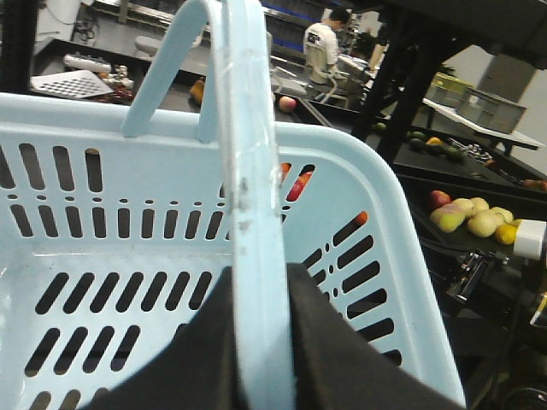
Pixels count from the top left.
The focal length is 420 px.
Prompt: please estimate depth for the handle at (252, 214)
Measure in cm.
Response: ~9.9 centimetres

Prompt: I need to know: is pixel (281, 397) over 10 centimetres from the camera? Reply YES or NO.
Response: NO

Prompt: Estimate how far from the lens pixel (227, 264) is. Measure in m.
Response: ~0.352 metres

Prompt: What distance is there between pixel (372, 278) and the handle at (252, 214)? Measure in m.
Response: ~0.182 metres

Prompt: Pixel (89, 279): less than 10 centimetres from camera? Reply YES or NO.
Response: NO

